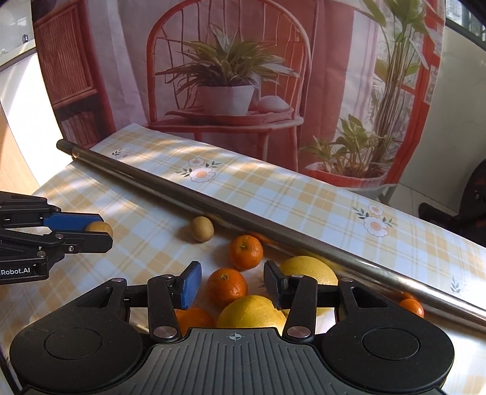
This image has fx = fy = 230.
Query: Judging by the image, how wide do you think the orange at pixel (245, 249) is?
Result: about 3.3cm
Query: Would you say the yellow-green round fruit at pixel (309, 266) or the orange at pixel (245, 249) is farther from the camera?
Result: the orange
